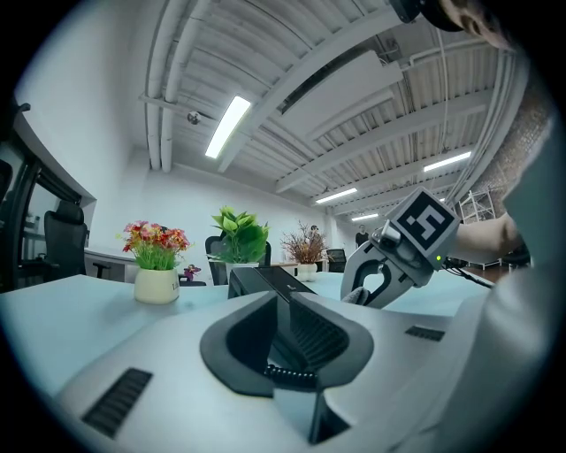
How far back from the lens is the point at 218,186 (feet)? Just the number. 10.4
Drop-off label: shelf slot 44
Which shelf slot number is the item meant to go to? Slot 44
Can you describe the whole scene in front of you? A pale table holds a pot of colourful flowers, a leafy green plant and a reddish-brown dried-looking plant, with a dark object in front of them. On the right, a person's arm is near another grey gripper-like device that has a black-and-white square marker on it. Behind are black office chairs and white walls, under a ceiling with exposed pipes and beams and long bright lights.
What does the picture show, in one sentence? It shows a wide-angle view of an office-like room, with potted plants on a pale table and a gripper's jaws in the foreground.
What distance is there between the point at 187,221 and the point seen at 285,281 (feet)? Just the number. 10.5
